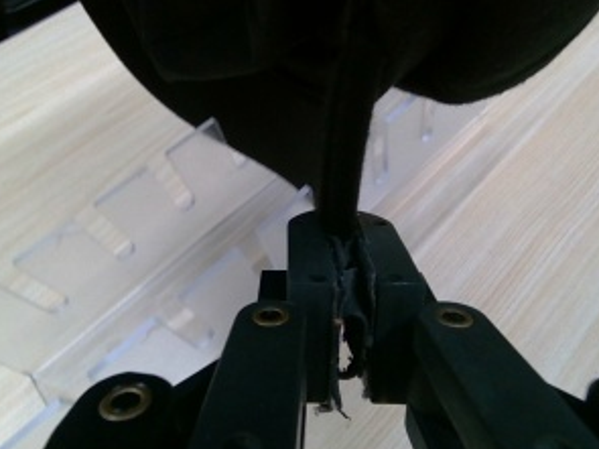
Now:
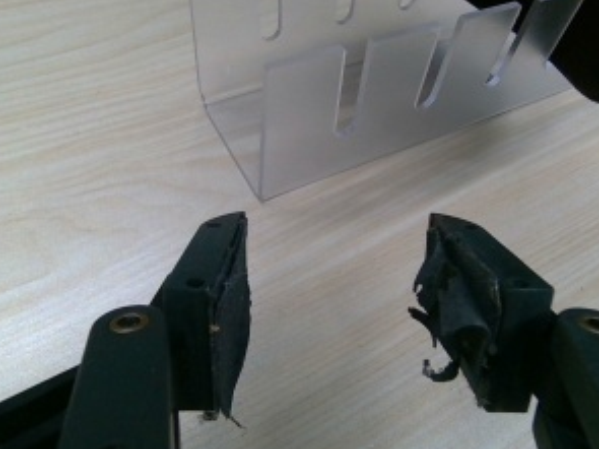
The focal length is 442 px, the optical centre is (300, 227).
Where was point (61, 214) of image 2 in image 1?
out of view
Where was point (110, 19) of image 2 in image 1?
out of view
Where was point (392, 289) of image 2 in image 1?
out of view
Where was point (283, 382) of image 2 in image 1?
out of view
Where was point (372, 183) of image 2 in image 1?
hidden
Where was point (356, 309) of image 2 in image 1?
out of view
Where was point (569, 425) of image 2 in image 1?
on the gripper
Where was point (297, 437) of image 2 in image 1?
out of view
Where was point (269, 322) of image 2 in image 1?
out of view
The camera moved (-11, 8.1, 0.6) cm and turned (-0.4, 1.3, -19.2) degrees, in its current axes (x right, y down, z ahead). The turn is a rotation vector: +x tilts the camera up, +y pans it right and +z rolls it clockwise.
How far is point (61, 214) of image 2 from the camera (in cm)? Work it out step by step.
In image 1: out of view, so can't triangulate
Estimated depth ≈ 17.6 cm
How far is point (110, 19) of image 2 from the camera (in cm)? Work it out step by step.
In image 1: out of view, so can't triangulate
Estimated depth ≈ 24.7 cm
